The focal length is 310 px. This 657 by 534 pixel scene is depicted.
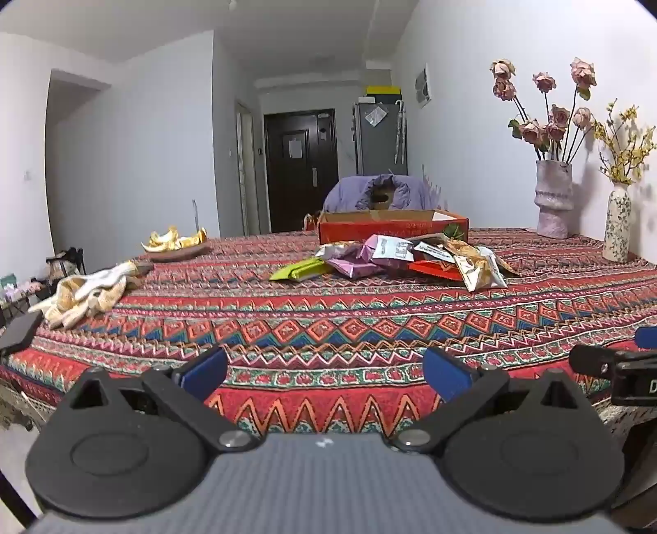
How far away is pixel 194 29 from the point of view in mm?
2184

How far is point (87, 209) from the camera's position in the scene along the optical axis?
283.2cm

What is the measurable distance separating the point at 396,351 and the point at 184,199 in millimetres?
3089

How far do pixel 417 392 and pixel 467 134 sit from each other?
5.927 feet

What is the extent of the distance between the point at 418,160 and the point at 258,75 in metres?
3.008

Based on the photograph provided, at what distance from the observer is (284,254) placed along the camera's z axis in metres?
0.678

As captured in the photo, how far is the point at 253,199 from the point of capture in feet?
14.061

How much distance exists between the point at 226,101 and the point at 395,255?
3.383m

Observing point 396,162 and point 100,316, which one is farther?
point 396,162

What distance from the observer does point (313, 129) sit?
4614 mm

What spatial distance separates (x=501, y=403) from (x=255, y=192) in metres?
4.561

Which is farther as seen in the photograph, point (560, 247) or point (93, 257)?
point (93, 257)

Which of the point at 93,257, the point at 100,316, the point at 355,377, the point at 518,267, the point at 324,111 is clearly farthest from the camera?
the point at 324,111

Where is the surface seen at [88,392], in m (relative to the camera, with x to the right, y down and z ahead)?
(-0.072, 0.036, 0.067)

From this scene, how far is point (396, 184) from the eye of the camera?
146.6 cm

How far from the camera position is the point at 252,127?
408.7cm

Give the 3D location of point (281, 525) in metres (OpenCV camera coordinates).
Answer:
(-0.007, 0.038, 0.035)

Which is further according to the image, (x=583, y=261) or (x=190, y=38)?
(x=190, y=38)

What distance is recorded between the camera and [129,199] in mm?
2813

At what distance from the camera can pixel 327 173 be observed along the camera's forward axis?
15.918ft

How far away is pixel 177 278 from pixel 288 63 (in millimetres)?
4312

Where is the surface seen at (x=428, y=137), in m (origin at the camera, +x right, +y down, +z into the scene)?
(0.852, -1.140, 2.293)

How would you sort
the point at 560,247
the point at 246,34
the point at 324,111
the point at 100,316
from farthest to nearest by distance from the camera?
1. the point at 324,111
2. the point at 246,34
3. the point at 560,247
4. the point at 100,316
